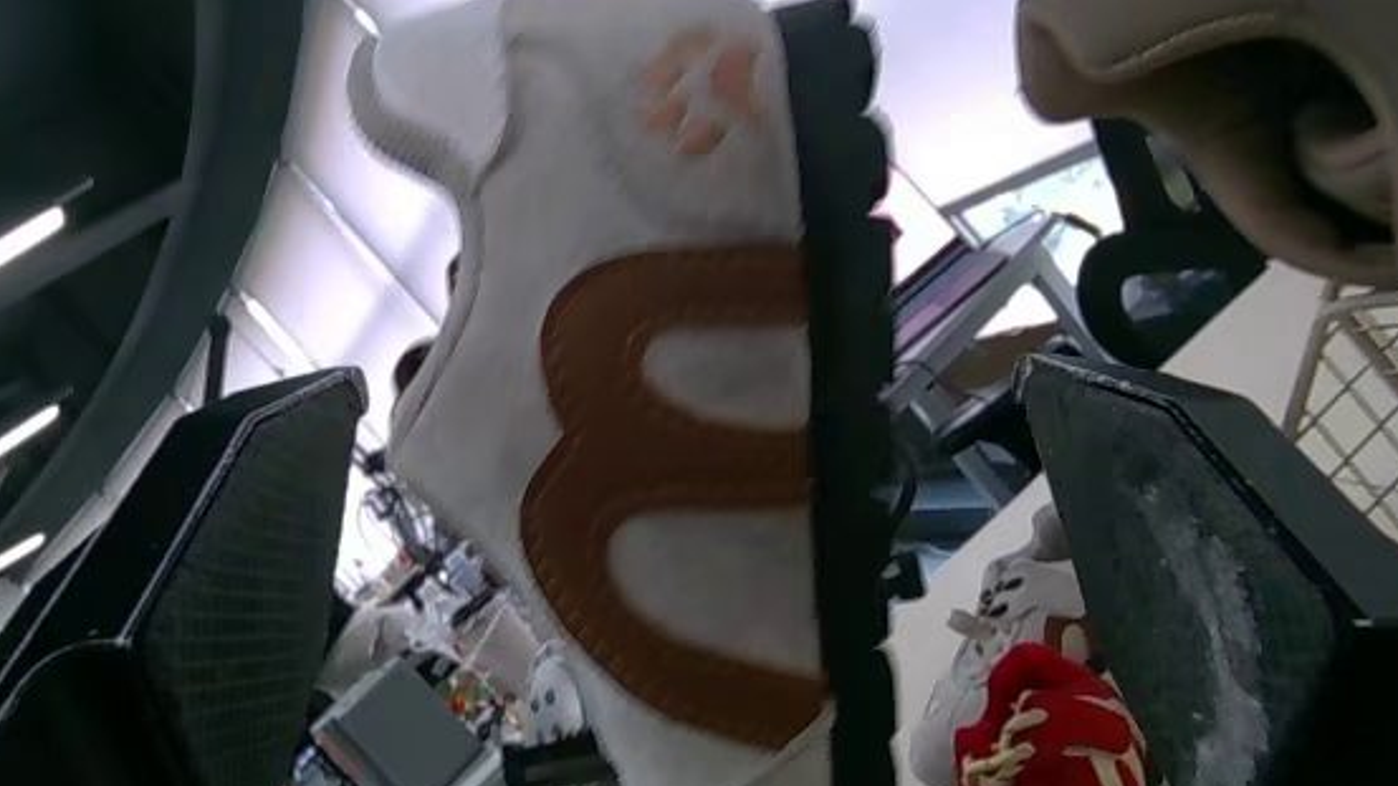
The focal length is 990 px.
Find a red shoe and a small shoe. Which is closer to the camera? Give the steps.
Red shoe: pixel (1057, 746), depth ≈ 38.7 cm
Small shoe: pixel (640, 418), depth ≈ 12.2 cm
Compare the depths: 12.2 < 38.7
Closer: small shoe
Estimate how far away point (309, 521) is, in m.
0.089
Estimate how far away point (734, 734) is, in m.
0.127
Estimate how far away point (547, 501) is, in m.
0.124
